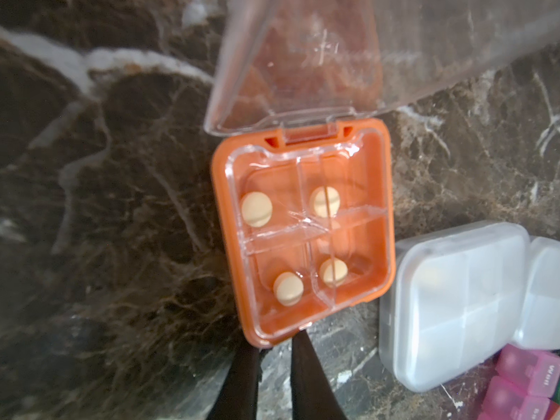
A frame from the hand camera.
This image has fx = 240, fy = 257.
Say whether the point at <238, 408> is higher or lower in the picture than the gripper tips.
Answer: lower
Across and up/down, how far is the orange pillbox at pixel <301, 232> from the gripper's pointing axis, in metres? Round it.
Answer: right by 0.01 / up by 0.04
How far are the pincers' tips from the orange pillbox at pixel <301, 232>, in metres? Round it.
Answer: 0.04
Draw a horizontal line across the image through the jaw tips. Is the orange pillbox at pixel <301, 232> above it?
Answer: yes
